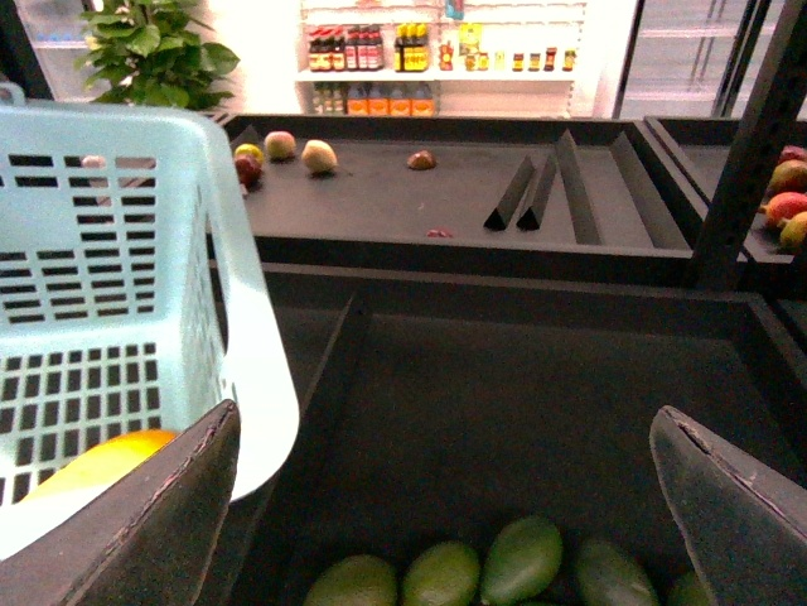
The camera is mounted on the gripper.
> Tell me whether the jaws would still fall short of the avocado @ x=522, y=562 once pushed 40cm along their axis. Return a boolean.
false
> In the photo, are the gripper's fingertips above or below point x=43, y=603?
above
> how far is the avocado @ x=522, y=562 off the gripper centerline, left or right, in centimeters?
8.6 to the right
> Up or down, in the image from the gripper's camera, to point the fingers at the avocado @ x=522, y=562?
down
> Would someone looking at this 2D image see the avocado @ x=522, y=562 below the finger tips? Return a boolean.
true
